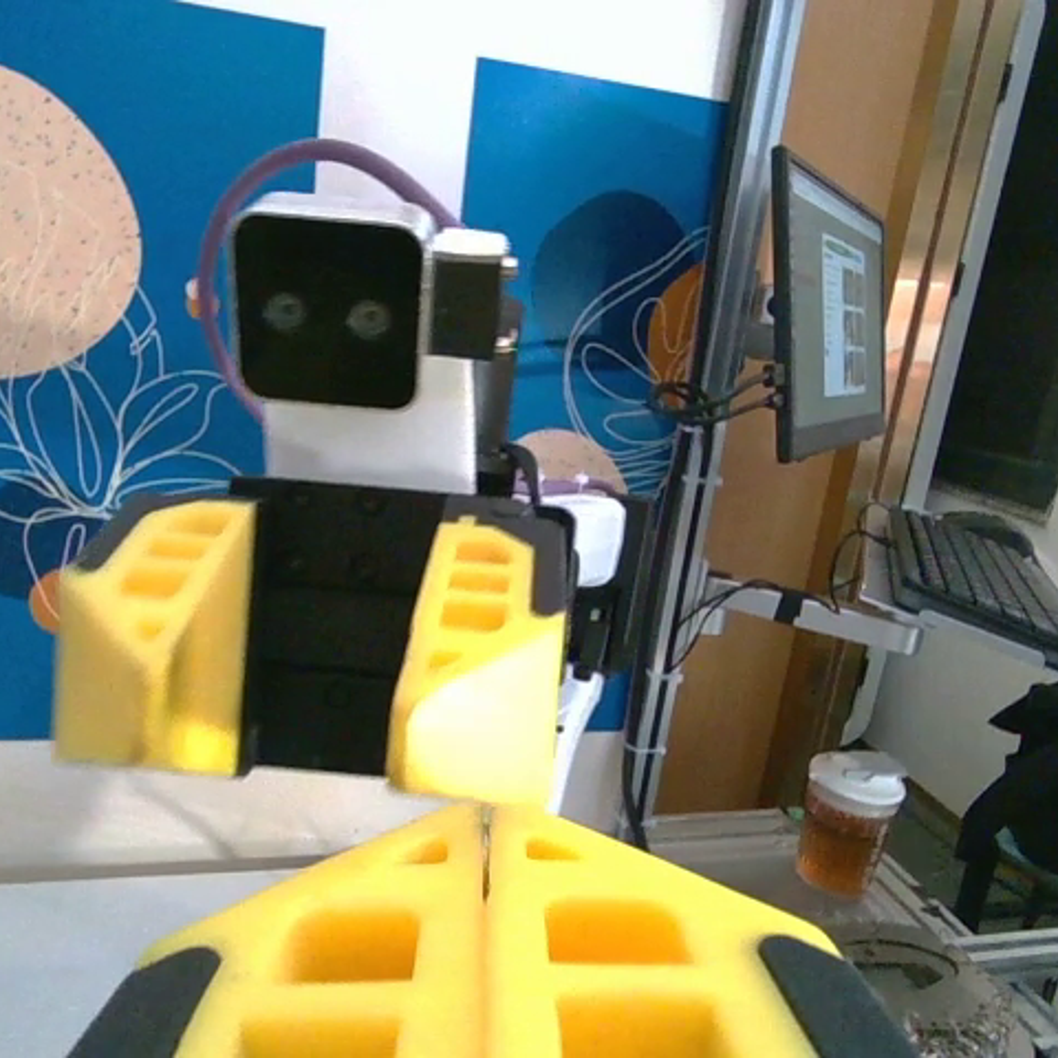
What is the length of the cup at its widest or tallest, whichever is longer?
[A] 29.2cm
[B] 14.8cm
B

What's the distance from my viewpoint to the monitor?
[A] 143.0cm
[B] 72.3cm
B

